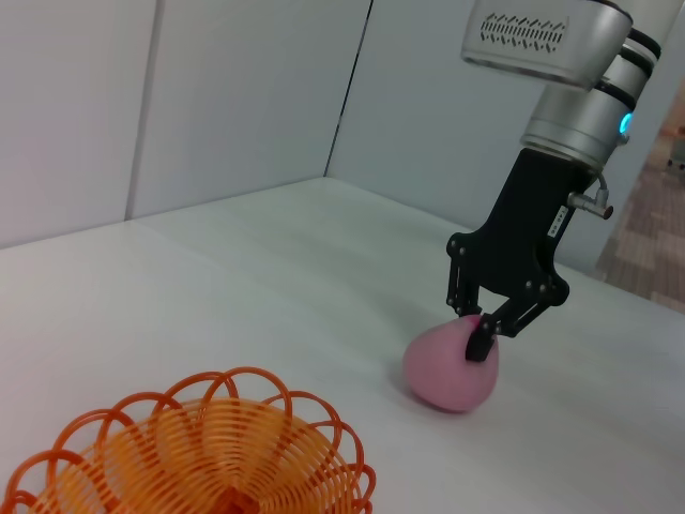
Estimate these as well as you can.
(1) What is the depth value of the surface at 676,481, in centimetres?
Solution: 43.9
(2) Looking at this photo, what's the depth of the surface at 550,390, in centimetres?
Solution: 51.0
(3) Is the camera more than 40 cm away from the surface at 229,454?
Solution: No
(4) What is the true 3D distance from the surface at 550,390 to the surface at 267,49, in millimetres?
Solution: 430
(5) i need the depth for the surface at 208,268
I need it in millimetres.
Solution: 549
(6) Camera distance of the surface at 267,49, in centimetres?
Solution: 67.5
